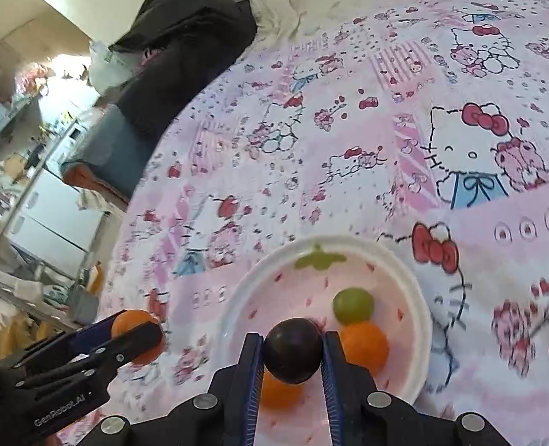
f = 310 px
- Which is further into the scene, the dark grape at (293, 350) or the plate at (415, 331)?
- The plate.
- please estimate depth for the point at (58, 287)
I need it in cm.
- 201.3 cm.
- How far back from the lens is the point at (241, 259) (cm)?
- 33.3 cm.
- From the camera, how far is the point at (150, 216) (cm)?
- 48.0 cm.
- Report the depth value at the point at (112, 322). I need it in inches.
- 8.2 in.
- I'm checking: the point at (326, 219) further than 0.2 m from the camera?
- Yes.
